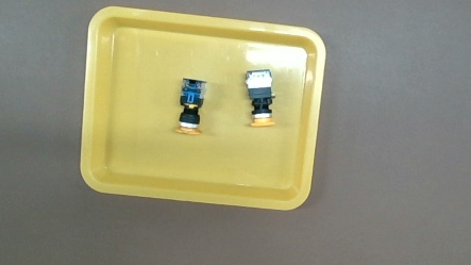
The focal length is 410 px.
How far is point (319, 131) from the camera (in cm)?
61.4
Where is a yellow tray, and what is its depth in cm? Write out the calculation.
Pixel: (237, 163)
Edge pixels: (85, 97), (317, 121)
Size in pixels = sqrt((317 - 85)^2 + (121 - 97)^2) = 233 px
True size: about 33.0 cm
Distance from the camera = focal length * true size / size in pixels = 410 * 33.0 / 233 = 58.1 cm
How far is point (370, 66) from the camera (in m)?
0.606
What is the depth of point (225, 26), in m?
0.571
